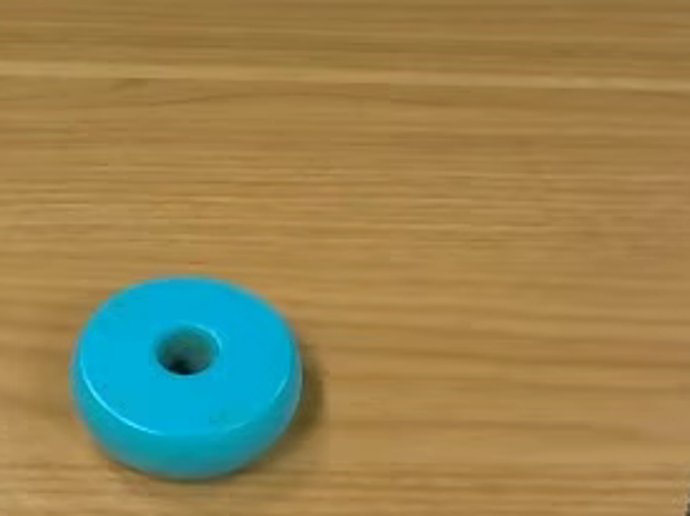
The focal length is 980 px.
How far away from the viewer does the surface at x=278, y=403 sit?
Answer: ~263 mm
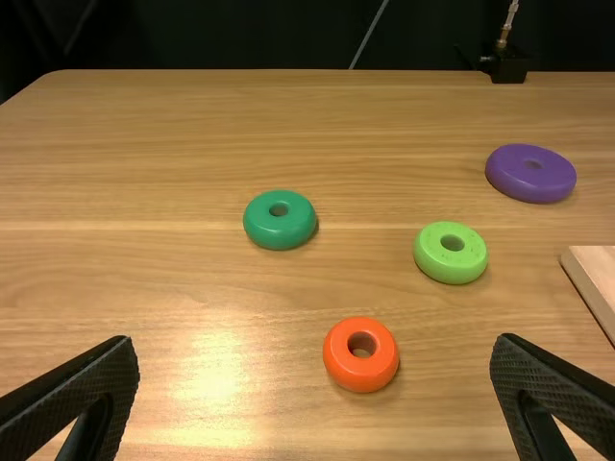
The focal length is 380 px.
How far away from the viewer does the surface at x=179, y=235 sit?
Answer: ~304 mm
